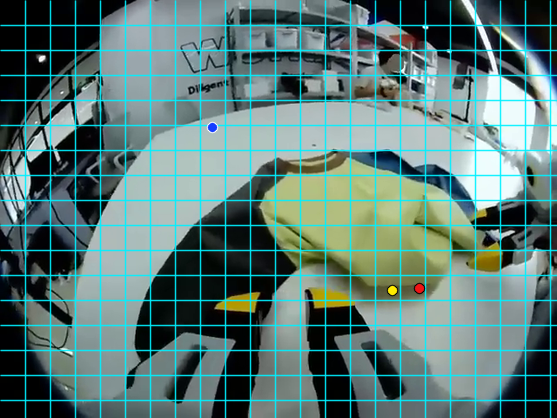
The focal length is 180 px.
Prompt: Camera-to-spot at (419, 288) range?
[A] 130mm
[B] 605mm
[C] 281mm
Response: A

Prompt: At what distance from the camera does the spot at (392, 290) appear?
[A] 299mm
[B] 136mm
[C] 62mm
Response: B

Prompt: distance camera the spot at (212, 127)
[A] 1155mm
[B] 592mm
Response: B

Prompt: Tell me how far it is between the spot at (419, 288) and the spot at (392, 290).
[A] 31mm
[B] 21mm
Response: A

